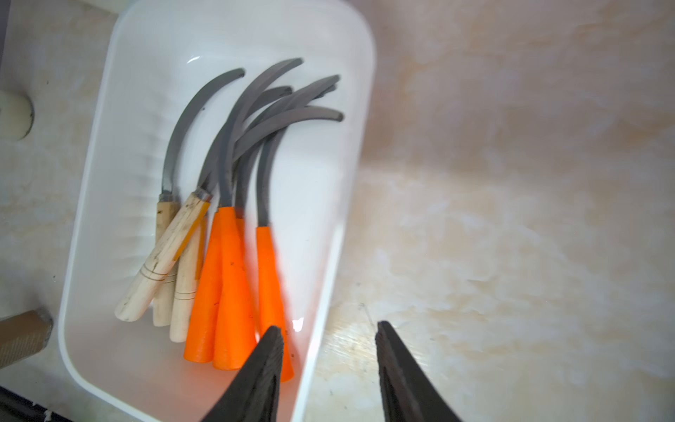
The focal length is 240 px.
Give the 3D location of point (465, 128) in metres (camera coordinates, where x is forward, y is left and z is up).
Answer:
(0.228, -0.132, 0.067)

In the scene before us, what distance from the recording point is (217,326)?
0.247 meters

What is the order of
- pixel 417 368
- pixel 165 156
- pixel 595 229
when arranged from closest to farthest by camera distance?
pixel 417 368
pixel 595 229
pixel 165 156

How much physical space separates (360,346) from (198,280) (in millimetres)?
185

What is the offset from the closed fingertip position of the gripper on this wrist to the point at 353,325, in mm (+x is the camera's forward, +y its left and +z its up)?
(148, -24, -66)

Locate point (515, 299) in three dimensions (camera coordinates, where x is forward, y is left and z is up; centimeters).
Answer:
(21.7, -17.1, -8.2)

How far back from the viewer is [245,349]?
0.763 ft

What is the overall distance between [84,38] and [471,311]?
57.4 cm

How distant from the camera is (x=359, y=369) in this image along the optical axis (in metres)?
0.241

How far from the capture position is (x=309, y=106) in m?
0.245

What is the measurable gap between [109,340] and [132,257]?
0.253 feet

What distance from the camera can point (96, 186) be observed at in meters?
0.225

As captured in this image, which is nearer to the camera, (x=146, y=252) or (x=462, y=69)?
(x=462, y=69)

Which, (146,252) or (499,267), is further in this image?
(146,252)

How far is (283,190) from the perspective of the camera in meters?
0.258

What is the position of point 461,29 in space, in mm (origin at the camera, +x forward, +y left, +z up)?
(231, -130, 159)

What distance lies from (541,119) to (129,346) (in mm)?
457

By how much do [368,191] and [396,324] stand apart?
0.127m

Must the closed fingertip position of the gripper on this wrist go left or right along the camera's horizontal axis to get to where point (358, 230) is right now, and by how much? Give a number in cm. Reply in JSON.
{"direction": "right", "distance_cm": 3.0}

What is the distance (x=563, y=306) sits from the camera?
0.209m

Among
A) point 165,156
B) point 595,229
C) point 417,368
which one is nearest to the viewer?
point 417,368

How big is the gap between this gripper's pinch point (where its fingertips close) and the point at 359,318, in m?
0.161

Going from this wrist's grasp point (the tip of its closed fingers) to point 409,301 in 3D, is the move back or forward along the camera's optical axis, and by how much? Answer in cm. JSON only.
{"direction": "forward", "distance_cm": 13.9}

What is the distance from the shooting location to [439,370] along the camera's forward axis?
8.95 inches

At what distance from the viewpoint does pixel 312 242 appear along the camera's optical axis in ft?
0.817

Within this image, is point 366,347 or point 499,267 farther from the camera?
point 366,347

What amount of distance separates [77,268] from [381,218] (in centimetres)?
29.6
